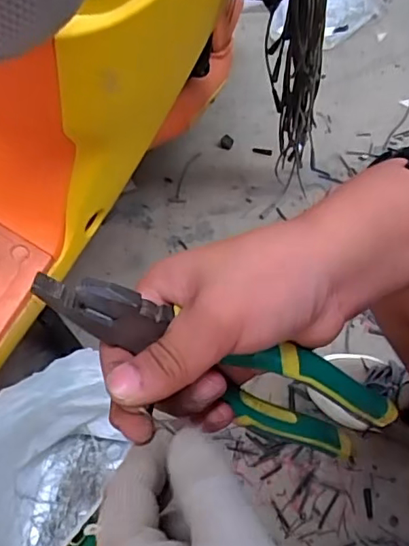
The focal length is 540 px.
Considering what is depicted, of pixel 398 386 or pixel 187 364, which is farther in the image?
pixel 398 386

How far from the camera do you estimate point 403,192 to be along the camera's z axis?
279 millimetres

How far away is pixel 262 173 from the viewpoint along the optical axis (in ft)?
3.42

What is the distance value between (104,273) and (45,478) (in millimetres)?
345

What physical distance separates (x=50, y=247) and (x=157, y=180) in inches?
16.22

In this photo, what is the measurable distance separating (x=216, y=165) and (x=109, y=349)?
0.84 m

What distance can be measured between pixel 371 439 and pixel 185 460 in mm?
586

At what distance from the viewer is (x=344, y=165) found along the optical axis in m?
1.03

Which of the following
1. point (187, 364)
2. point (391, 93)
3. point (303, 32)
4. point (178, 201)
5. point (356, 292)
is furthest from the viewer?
point (391, 93)

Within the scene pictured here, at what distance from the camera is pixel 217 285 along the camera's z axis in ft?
0.76

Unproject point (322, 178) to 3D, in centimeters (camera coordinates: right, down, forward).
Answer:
(22.2, -17.5, 102.2)

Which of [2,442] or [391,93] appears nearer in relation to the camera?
[2,442]

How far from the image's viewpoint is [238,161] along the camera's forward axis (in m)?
1.06

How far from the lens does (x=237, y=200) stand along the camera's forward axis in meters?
1.01

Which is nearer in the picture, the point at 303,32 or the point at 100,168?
the point at 100,168

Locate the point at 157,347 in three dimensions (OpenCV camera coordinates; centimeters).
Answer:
(-2.1, 3.3, 24.1)

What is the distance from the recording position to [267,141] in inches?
42.29

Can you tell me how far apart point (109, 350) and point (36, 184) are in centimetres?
40.8

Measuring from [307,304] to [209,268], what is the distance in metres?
0.05

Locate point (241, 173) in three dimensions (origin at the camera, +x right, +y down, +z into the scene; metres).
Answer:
(0.072, -0.186, 1.045)

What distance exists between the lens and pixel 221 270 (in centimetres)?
24.0

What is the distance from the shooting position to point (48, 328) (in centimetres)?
77.6

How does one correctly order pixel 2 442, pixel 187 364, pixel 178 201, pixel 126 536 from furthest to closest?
pixel 178 201, pixel 2 442, pixel 187 364, pixel 126 536
